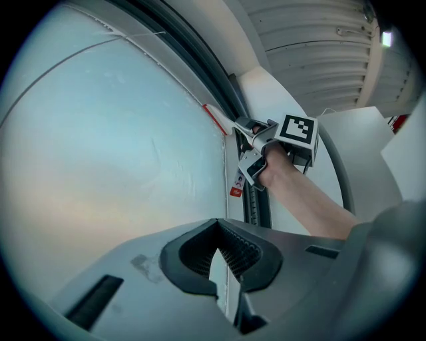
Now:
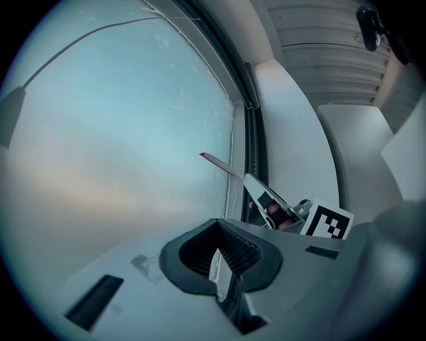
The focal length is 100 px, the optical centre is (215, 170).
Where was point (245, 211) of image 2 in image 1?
hidden
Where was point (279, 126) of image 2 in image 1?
hidden
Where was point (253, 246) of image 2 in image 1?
on the gripper
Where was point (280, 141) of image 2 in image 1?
hidden
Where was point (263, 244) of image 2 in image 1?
on the gripper
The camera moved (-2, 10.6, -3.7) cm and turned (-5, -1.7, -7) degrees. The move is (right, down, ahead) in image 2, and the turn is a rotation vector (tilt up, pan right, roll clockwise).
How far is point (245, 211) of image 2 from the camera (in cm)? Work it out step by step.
Same point in image 1: hidden, so can't triangulate
Depth ≈ 26.7 cm
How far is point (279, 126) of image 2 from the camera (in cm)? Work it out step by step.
Same point in image 1: hidden, so can't triangulate
Depth ≈ 37.8 cm
